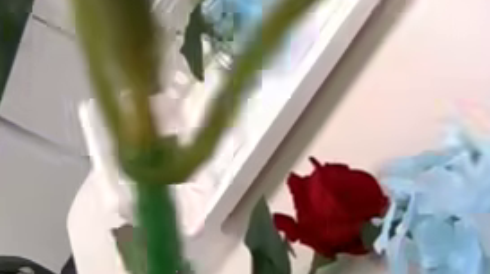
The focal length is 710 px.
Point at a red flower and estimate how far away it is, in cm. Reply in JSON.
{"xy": [329, 210], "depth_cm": 51.6}
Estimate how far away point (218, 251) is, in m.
0.702
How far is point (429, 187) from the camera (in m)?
0.374
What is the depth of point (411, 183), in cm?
38.9
